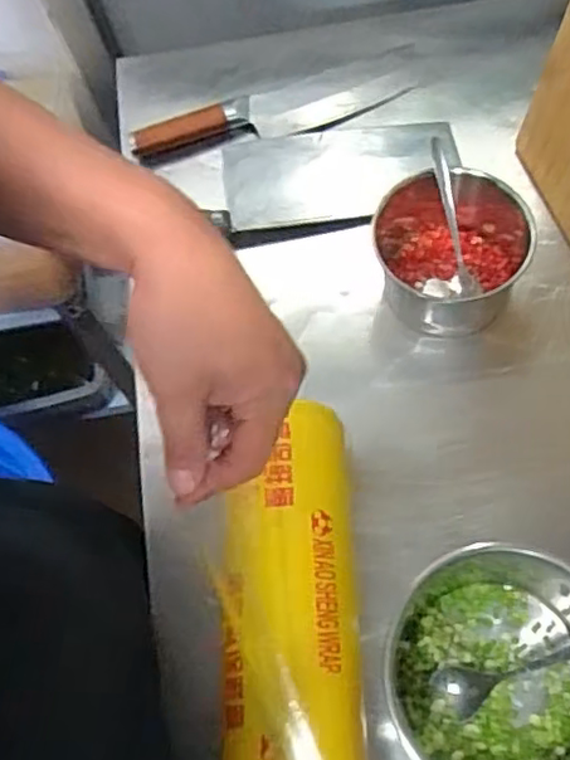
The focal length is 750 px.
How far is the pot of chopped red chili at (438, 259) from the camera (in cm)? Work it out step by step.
Edges: (453, 168), (453, 336)
Real size ≈ 14.8 cm
Size in pixels = 336 - 168 = 168 px
Distance = focal length × real size / size in pixels = 750 × 14.8 / 168 = 66.1 cm
